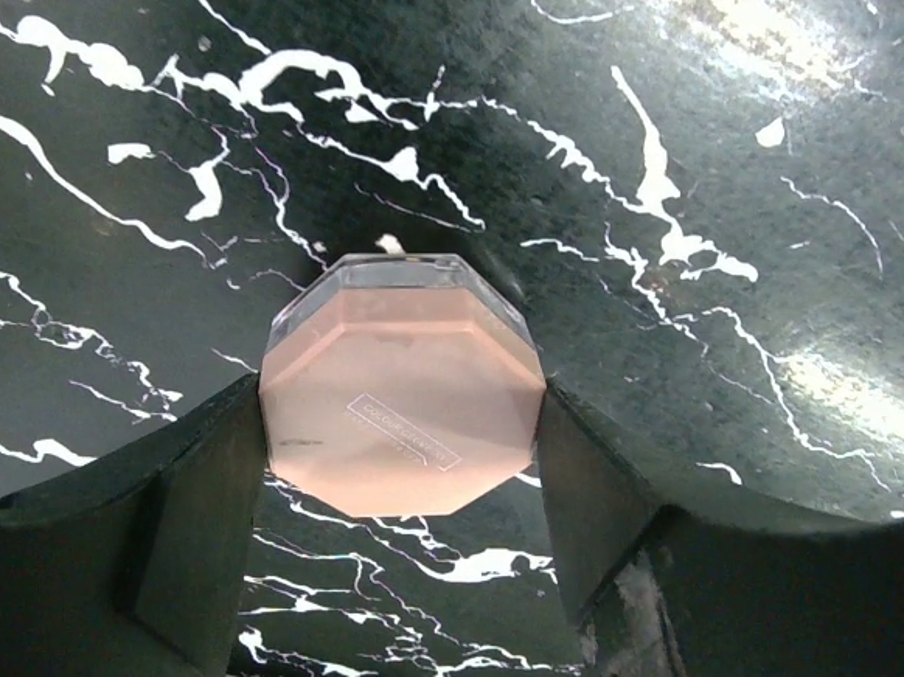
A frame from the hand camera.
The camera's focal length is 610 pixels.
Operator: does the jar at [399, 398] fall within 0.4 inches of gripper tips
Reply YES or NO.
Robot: NO.
